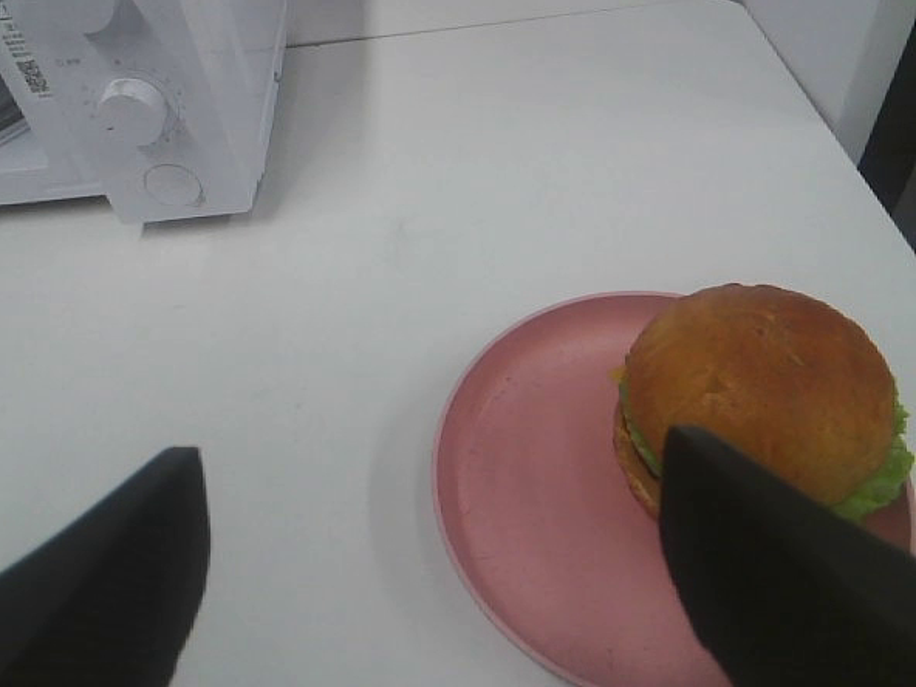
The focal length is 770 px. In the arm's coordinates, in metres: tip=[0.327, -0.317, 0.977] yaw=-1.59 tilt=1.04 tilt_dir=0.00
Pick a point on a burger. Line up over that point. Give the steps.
Burger: at (758, 365)
Spot straight below the gripper: below the image
Gap right in the image ≈ 0.123 m
Gap up in the image ≈ 0.117 m
Image right, in the arm's axes = (cos(yaw), sin(yaw)) = (cos(-1.59), sin(-1.59)) = (-0.019, -1.000)
Image up, in the arm's axes = (-sin(yaw), cos(yaw)) = (1.000, -0.019)
Move = gap right × image right + gap up × image up = 0.123 × (-0.019, -1.000) + 0.117 × (1.000, -0.019) = (0.115, -0.125) m
Target = tip + move = (0.327, -0.317) + (0.115, -0.125) = (0.442, -0.442) m
Length of the move = √(0.115² + (-0.125)²) = 0.170 m
Lined up before the move (within 0.02 m)? 0.170 ≥ 0.02, so no
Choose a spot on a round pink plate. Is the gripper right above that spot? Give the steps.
Round pink plate: at (553, 546)
Spot straight below the gripper: below the image
Gap right in the image ≈ 0.052 m
Gap up in the image ≈ 0.086 m
Image right, in the arm's axes = (cos(yaw), sin(yaw)) = (cos(-1.59), sin(-1.59)) = (-0.019, -1.000)
Image up, in the arm's axes = (-sin(yaw), cos(yaw)) = (1.000, -0.019)
Move = gap right × image right + gap up × image up = 0.052 × (-0.019, -1.000) + 0.086 × (1.000, -0.019) = (0.085, -0.054) m
Target = tip + move = (0.327, -0.317) + (0.085, -0.054) = (0.412, -0.371) m
Length of the move = √(0.085² + (-0.054)²) = 0.101 m
Lined up (within 0.02 m)? 0.101 ≥ 0.02, so no
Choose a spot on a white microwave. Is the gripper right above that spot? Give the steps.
White microwave: at (96, 68)
Spot straight below the gripper: below the image
Gap right in the image ≈ -0.188 m
Gap up in the image ≈ 0.336 m
Image right, in the arm's axes = (cos(yaw), sin(yaw)) = (cos(-1.59), sin(-1.59)) = (-0.019, -1.000)
Image up, in the arm's axes = (-sin(yaw), cos(yaw)) = (1.000, -0.019)
Move = gap right × image right + gap up × image up = -0.188 × (-0.019, -1.000) + 0.336 × (1.000, -0.019) = (0.340, 0.182) m
Target = tip + move = (0.327, -0.317) + (0.340, 0.182) = (0.667, -0.135) m
Length of the move = √(0.340² + 0.182²) = 0.386 m
Lined up (within 0.02 m)? 0.386 ≥ 0.02, so no
